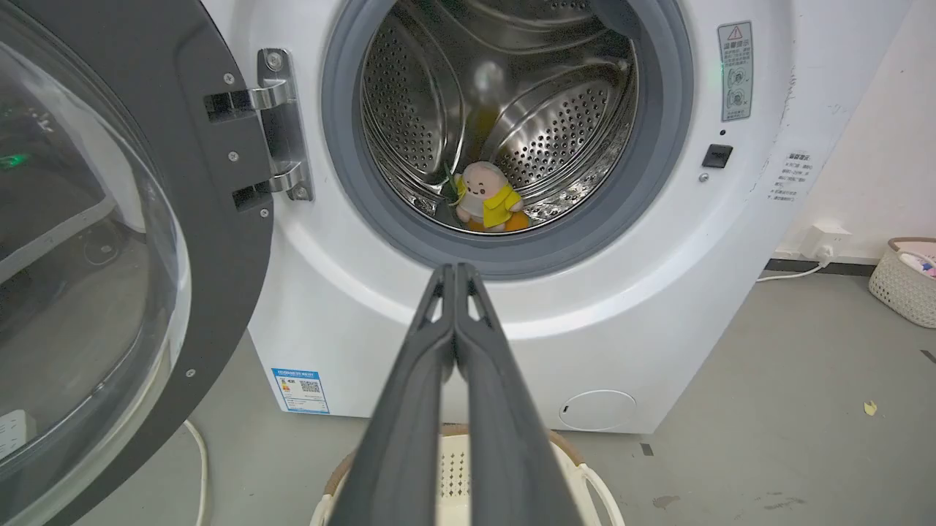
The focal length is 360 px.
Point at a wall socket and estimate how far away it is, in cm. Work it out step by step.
Pixel: (827, 234)
Opposite edges: (806, 233), (841, 252)
Size in the image = √((841 - 806)² + (252 - 233)²) = 40 px
Real size ≈ 11.1 cm
Depth = focal length × real size / size in the image = 360 × 11.1 / 40 = 99.9 cm
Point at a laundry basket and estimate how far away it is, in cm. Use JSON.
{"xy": [453, 499], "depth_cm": 47.7}
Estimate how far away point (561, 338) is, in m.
0.451
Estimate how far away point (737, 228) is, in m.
0.353
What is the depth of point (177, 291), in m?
0.216
